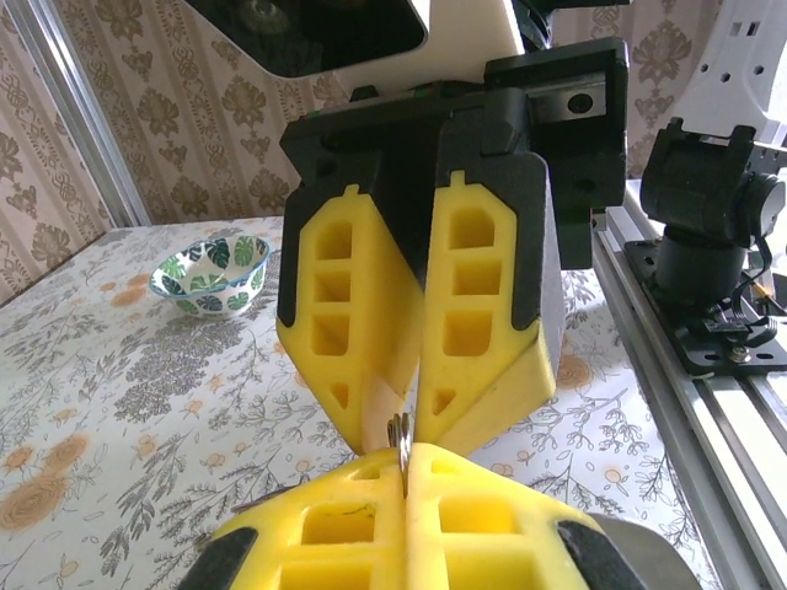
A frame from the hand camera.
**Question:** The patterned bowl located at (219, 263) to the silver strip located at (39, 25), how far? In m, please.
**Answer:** 0.444 metres

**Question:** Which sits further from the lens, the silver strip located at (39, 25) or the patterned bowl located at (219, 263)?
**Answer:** the silver strip

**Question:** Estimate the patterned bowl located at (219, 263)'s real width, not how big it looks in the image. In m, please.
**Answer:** 0.119 metres

